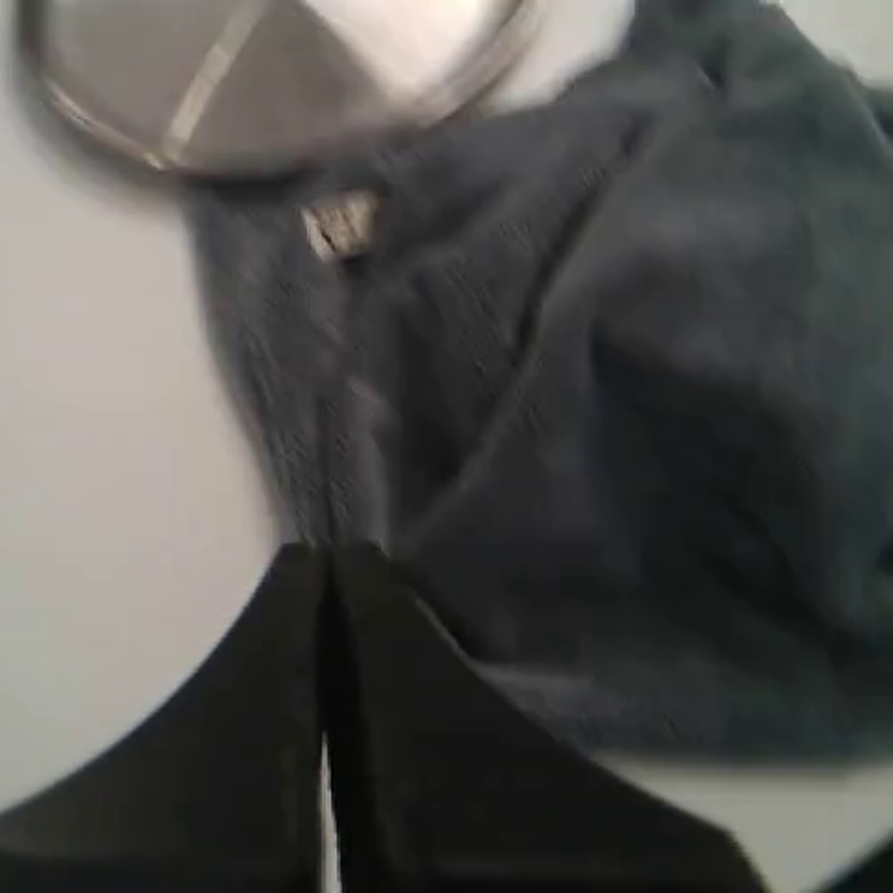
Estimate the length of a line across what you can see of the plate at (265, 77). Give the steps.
Real size ≈ 20.4 cm
Edges: (47, 93), (486, 93)
Size in pixels = 486 − 47 = 439 px
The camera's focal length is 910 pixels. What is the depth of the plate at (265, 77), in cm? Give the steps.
Distance from the camera = focal length × real size ÷ size in pixels = 910 × 20.4 ÷ 439 = 42.3 cm
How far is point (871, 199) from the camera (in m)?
0.29
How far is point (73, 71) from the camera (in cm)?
44.3
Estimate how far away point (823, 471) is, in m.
0.27
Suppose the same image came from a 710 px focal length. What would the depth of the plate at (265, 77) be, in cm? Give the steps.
Distance from the camera = focal length × real size ÷ size in pixels = 710 × 20.4 ÷ 439 = 33.0 cm
